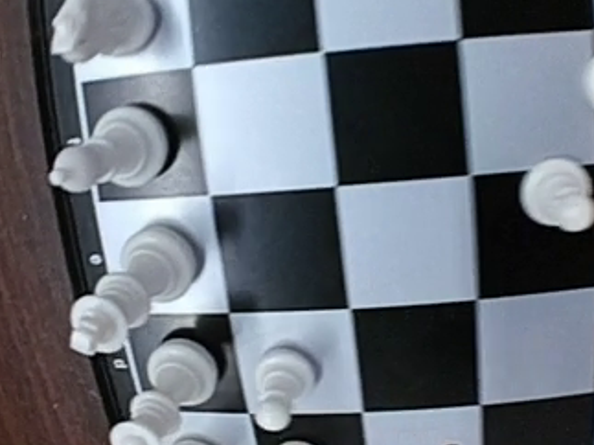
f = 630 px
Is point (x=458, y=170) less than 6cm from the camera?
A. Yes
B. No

B. No

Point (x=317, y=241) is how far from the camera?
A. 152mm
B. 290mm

A. 152mm

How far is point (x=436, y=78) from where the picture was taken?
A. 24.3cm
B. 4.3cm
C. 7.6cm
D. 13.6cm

D. 13.6cm

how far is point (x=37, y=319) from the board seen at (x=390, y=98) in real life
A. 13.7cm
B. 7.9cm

A. 13.7cm

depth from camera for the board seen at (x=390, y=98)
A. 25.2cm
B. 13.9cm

B. 13.9cm

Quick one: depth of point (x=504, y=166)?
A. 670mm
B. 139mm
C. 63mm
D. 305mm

B. 139mm

